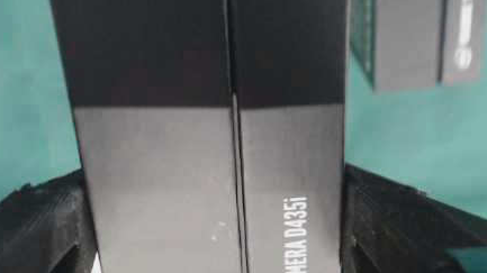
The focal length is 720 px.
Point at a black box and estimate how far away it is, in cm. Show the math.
Location: (198, 114)
Opposite edges: (79, 143), (344, 143)
Size in the image = 344 - 79 = 265 px
True size ≈ 5.2 cm
Depth = focal length · true size / size in the image = 720 · 5.2 / 265 = 14.1 cm
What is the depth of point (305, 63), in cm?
13.3
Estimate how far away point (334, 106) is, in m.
0.14
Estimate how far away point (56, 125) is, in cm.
46.8
